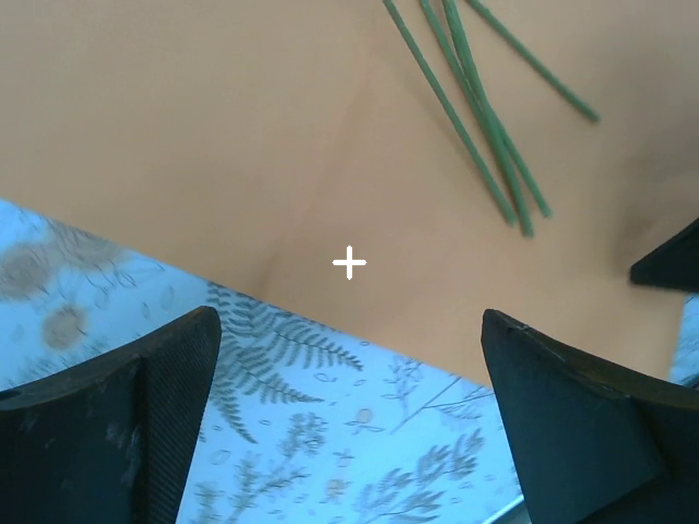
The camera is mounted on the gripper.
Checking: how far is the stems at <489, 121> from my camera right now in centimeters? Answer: 29.0cm
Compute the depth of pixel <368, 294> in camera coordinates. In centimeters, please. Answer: 26.1cm
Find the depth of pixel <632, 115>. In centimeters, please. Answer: 31.5cm
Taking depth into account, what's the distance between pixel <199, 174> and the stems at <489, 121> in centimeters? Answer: 19.4cm
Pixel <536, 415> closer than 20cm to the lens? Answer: Yep
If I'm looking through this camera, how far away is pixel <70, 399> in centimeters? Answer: 7.5cm
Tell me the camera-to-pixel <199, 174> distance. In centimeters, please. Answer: 25.7cm
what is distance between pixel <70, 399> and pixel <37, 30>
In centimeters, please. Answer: 28.0cm
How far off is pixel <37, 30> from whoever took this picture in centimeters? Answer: 25.6cm
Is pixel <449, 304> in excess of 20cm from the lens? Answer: Yep
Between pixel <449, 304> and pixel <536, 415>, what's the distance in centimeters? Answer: 16.6cm
